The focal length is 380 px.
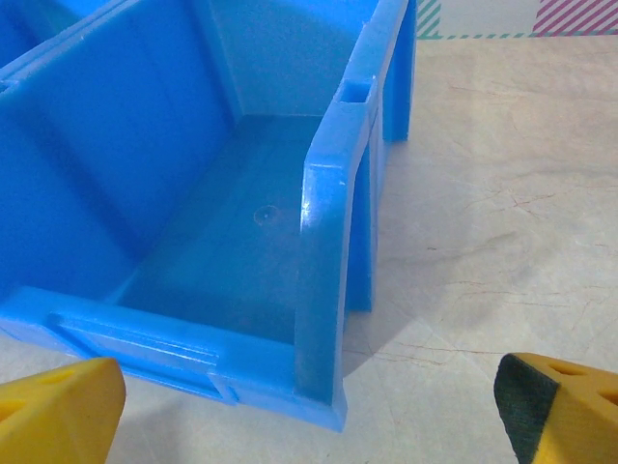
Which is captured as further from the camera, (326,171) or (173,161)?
(173,161)

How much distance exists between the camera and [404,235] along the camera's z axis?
0.21 m

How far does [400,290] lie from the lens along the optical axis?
0.19m

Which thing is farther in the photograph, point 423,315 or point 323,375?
point 423,315

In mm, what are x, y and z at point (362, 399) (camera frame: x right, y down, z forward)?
(24, 70, 159)

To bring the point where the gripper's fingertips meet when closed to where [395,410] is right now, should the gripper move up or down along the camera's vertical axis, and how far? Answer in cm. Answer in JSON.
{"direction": "down", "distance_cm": 3.7}

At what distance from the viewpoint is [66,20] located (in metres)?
0.31

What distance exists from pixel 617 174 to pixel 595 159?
1.6 centimetres

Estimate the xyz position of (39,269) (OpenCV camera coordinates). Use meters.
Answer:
(-0.117, 0.016, 0.166)

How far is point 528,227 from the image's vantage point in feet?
0.67

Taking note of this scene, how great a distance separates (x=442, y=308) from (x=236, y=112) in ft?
0.72

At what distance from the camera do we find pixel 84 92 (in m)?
0.18

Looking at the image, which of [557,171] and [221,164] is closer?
[557,171]

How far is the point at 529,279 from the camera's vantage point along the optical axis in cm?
18.3

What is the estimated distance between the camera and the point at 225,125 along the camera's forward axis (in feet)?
0.96

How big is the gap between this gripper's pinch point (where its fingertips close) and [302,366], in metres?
0.01

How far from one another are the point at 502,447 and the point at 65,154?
0.22 meters

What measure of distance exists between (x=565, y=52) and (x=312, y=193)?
13.43 inches

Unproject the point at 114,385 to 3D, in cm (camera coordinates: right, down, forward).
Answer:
(-4.5, 3.6, 9.0)

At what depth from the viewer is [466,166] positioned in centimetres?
24.1

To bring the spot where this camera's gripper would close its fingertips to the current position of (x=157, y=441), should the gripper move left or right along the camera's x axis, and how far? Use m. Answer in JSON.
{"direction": "left", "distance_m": 0.064}

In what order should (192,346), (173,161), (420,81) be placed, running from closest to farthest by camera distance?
1. (192,346)
2. (173,161)
3. (420,81)

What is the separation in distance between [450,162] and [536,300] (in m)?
0.10

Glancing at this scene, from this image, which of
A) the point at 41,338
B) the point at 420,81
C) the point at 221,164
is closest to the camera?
the point at 41,338

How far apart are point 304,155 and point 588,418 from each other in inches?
8.98

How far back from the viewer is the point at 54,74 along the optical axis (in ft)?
0.53

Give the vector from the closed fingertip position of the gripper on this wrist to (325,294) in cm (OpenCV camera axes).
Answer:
(0.4, -2.0, 0.3)
